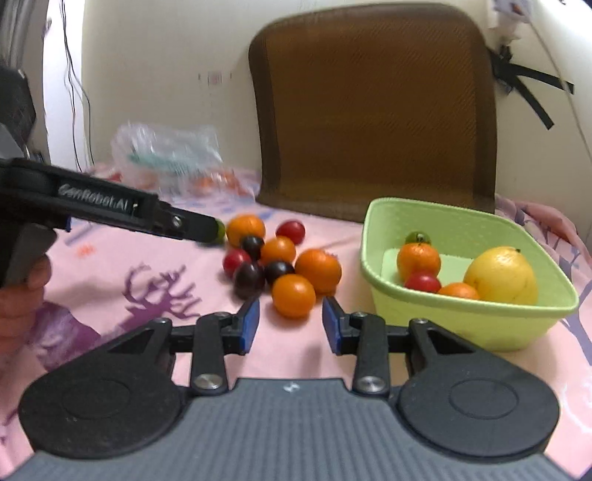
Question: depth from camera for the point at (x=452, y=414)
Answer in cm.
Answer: 4.1 cm.

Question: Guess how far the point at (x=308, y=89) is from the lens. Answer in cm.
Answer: 39.0 cm.

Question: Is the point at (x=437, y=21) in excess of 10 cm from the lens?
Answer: Yep.

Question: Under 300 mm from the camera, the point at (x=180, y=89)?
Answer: Nope.

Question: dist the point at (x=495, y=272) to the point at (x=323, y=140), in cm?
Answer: 32.9 cm.

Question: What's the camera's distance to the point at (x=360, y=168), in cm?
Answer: 40.4 cm.

